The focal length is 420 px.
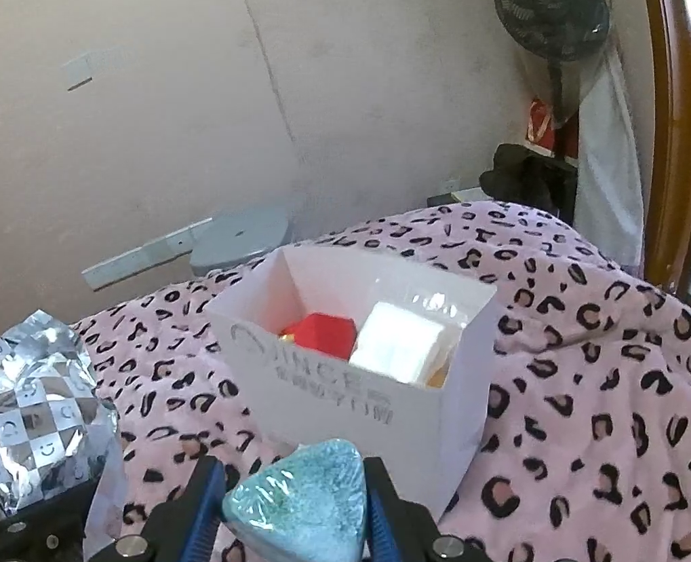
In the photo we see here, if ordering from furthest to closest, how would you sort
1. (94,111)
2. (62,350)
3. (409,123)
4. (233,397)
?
(409,123), (94,111), (233,397), (62,350)

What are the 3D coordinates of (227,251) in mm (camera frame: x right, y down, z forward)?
(-293, -79, 1021)

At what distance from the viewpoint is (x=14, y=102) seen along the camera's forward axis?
2.991 feet

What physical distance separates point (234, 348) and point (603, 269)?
1.462ft

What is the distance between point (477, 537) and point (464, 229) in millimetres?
506

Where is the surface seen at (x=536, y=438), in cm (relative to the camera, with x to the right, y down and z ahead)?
(17.9, 13.4, 33.5)

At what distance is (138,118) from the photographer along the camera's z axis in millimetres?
1081

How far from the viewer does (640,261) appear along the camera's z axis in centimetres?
112.5

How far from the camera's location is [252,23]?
103.6 centimetres

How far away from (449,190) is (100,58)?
48.02 inches

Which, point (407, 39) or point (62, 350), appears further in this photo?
point (407, 39)

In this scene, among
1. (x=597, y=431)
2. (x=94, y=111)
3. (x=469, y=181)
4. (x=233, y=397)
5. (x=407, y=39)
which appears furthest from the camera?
(x=469, y=181)

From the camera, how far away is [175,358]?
20.95 inches

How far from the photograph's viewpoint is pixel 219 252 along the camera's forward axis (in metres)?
1.02

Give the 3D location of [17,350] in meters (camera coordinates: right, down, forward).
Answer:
(-0.143, 0.025, 0.140)

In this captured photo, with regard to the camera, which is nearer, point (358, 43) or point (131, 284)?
point (358, 43)

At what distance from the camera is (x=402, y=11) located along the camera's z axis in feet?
3.64

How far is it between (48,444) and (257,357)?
0.19 m

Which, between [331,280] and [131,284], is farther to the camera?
[131,284]

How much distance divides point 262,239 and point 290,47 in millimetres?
602

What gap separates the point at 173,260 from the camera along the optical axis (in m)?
1.33

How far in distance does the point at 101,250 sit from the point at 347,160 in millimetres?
871

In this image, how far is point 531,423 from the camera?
0.35 meters
